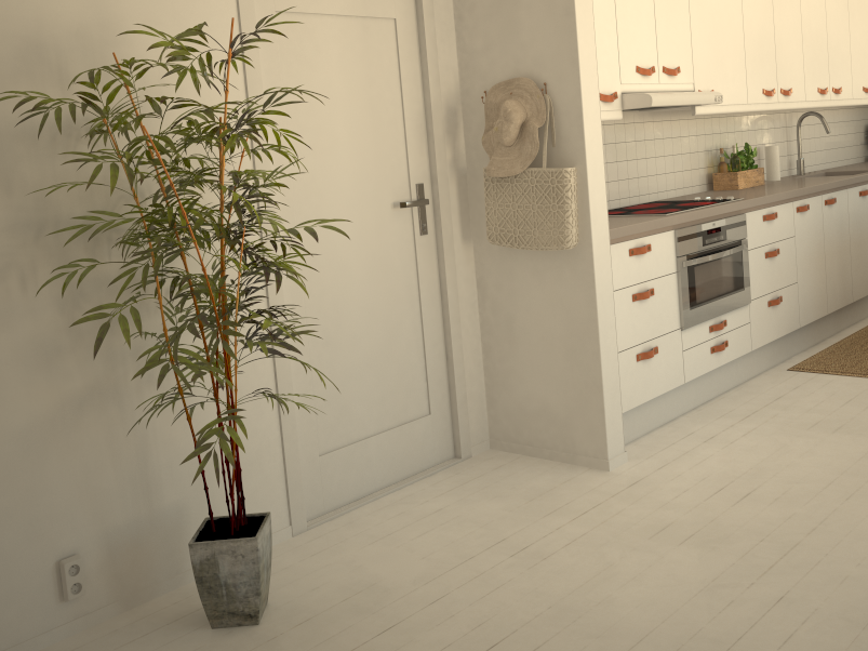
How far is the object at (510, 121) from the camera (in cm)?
378.8
